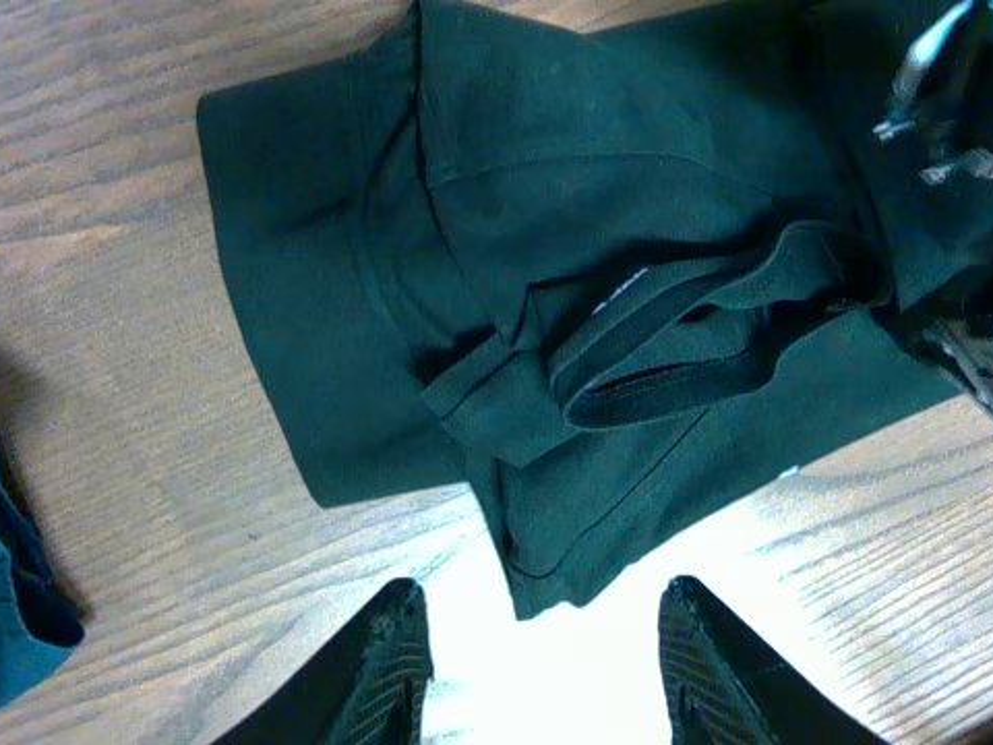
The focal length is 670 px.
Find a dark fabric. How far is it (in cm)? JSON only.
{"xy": [505, 185], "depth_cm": 27.3}
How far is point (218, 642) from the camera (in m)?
0.284
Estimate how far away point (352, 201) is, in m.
0.283
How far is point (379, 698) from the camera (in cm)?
7.2
